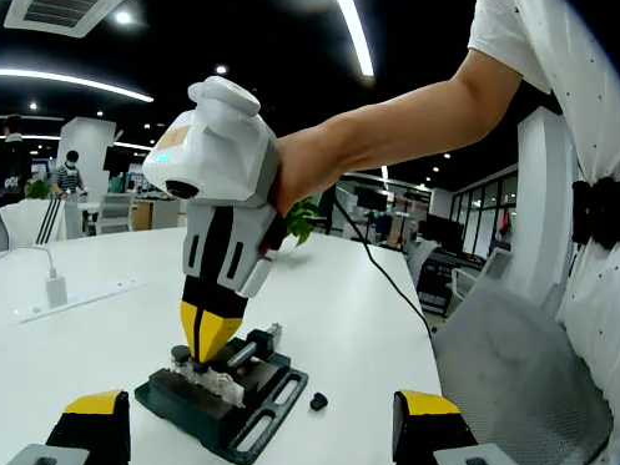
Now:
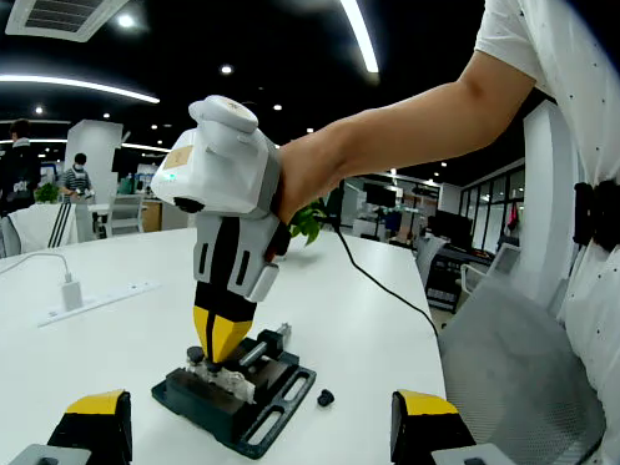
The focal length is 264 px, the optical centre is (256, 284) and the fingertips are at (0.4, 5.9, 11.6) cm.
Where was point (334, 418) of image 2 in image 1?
[327, 422]
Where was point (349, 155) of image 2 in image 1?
[349, 148]
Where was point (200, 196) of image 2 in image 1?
[195, 179]
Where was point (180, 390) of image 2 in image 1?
[164, 392]
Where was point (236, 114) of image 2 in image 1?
[238, 93]
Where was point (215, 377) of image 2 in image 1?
[201, 378]
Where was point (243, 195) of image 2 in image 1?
[241, 180]
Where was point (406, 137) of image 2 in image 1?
[404, 131]
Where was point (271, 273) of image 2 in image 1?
[264, 267]
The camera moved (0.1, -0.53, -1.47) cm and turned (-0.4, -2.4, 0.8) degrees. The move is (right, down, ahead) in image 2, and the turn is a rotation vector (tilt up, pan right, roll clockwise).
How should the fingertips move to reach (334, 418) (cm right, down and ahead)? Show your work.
Match in image 1: (327, 422)
Lens distortion: too large to triangulate
Depth ~ 24.8 cm
Right of the camera ~ 8.2 cm
Down from the camera ~ 14.3 cm
From the fingertips = (right, down, depth) - fingertips = (8.2, 14.3, 24.8) - (0.4, 5.9, 11.6) = (7.8, 8.4, 13.2) cm
Would the fingertips close on that exact spot? no
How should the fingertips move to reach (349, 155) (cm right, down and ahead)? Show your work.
Match in image 1: (349, 148)
Lens distortion: too large to triangulate
Depth ~ 18.2 cm
Right of the camera ~ 7.4 cm
Down from the camera ~ -10.2 cm
From the fingertips = (right, down, depth) - fingertips = (7.4, -10.2, 18.2) - (0.4, 5.9, 11.6) = (7.0, -16.1, 6.6) cm
Would the fingertips close on that exact spot? no
